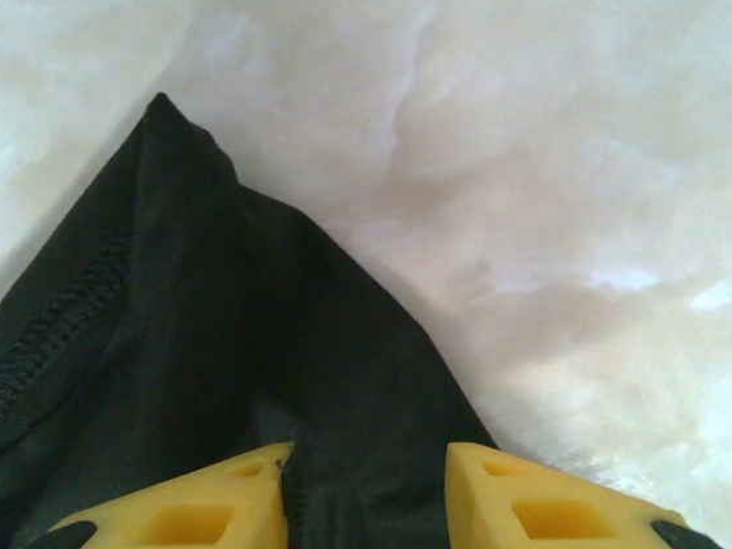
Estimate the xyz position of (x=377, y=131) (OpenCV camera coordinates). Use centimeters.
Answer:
(0.2, -2.8, 10.1)

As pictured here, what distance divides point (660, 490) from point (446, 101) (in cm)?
9.6

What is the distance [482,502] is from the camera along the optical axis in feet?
0.22

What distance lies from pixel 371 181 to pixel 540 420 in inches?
2.46

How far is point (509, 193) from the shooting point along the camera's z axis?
0.10 metres

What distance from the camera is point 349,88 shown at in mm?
99

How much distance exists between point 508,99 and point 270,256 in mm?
55

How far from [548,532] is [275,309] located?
61 mm

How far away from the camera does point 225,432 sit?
101mm

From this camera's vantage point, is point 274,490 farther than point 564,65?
No

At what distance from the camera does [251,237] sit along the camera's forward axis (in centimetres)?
9.7

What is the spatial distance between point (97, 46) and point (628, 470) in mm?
141

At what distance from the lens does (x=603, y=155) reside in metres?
0.10

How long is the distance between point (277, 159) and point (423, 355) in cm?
4.9

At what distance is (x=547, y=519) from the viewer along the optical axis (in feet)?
0.23

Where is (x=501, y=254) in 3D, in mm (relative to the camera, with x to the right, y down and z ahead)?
(28, -4, 104)

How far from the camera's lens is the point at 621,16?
0.10 m

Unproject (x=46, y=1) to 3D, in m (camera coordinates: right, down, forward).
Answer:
(-0.062, -0.053, 0.098)

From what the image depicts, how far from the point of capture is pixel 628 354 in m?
0.11

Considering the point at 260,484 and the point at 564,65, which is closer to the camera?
the point at 260,484

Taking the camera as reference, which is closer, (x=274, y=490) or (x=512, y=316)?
(x=274, y=490)
